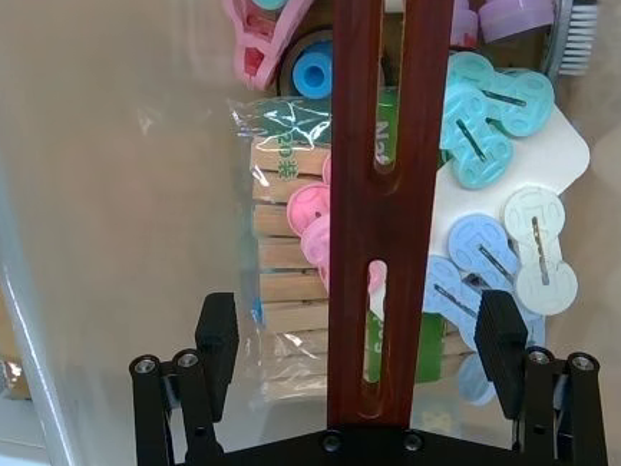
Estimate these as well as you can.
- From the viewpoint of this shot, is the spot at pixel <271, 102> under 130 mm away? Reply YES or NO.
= NO
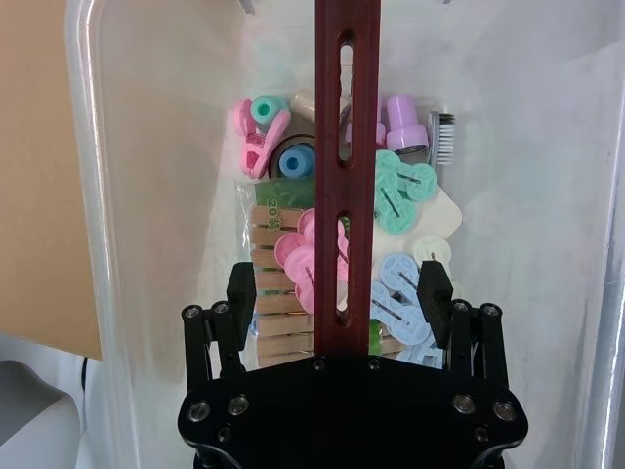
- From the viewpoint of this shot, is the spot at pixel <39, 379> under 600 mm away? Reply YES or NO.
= YES
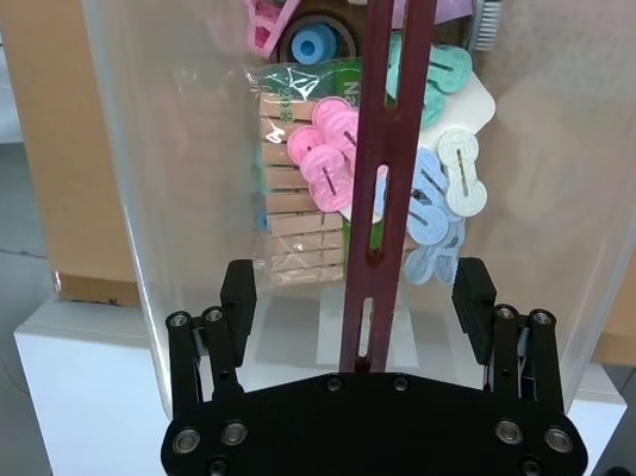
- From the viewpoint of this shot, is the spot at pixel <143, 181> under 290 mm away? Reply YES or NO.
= YES
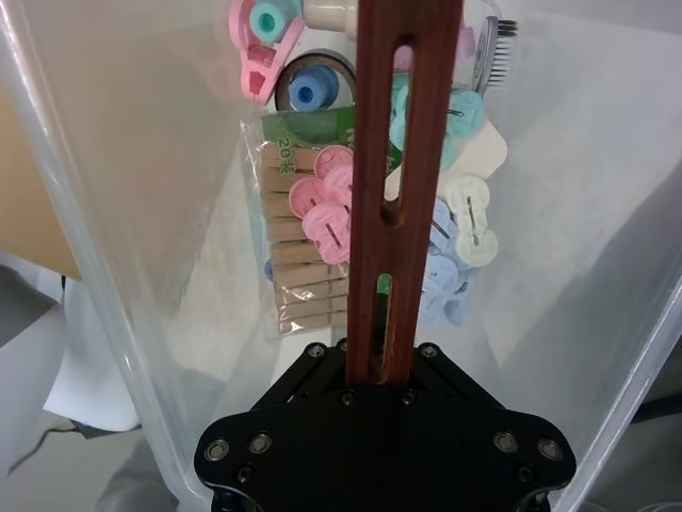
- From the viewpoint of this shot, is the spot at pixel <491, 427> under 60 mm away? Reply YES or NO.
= NO
